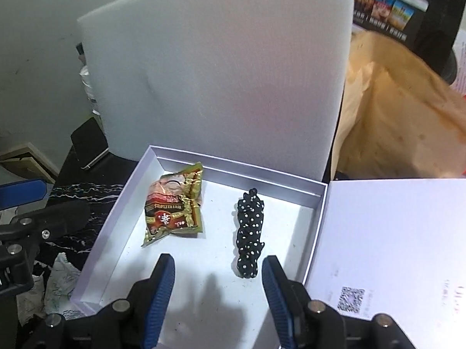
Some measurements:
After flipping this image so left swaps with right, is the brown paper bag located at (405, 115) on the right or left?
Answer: left
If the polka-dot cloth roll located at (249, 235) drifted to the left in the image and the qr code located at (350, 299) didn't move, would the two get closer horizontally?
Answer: no
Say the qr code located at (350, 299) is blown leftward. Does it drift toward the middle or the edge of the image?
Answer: the middle
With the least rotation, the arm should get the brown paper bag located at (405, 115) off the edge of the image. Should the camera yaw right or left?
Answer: left
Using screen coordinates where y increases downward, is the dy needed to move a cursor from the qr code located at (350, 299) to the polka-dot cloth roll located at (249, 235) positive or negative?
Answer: negative
